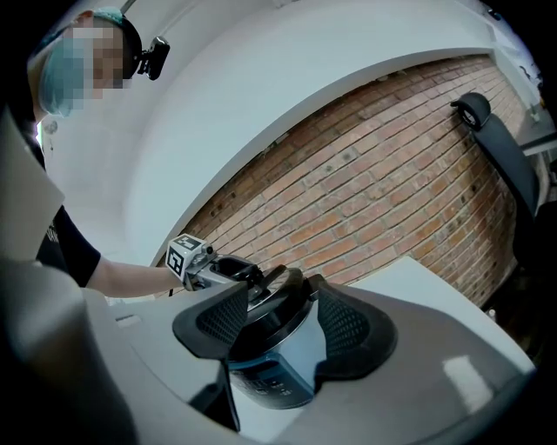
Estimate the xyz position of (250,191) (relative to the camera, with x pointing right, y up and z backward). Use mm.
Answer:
(-144, 140, -619)

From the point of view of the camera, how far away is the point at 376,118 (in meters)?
0.39

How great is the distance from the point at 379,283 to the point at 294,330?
38.7cm

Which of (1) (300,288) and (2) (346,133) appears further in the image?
(2) (346,133)

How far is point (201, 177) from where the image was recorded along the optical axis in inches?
21.38

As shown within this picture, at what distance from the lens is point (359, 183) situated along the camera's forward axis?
443mm

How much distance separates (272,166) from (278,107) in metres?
0.24

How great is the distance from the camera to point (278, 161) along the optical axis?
55.4 centimetres

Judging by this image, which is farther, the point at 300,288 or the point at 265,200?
the point at 265,200

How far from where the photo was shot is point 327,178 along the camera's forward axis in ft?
1.60

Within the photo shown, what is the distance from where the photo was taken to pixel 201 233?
2.566 feet

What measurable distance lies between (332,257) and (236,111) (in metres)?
0.74

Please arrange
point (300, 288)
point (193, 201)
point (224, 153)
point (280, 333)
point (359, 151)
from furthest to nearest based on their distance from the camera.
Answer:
1. point (193, 201)
2. point (224, 153)
3. point (359, 151)
4. point (300, 288)
5. point (280, 333)

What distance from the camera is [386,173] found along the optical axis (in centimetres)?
40.0

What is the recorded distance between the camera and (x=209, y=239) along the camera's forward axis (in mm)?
756

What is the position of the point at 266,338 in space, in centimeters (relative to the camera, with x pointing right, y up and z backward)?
(-1.8, -16.3, -14.5)

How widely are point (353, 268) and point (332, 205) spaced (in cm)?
27.0
